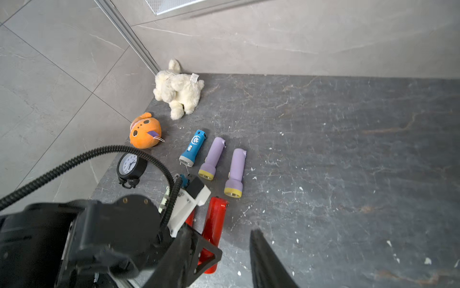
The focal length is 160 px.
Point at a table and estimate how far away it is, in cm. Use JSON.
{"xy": [348, 149], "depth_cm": 37.9}
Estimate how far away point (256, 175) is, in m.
0.433
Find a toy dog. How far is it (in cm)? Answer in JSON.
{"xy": [177, 90], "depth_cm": 57.6}
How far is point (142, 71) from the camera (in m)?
0.803
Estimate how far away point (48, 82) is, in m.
0.543
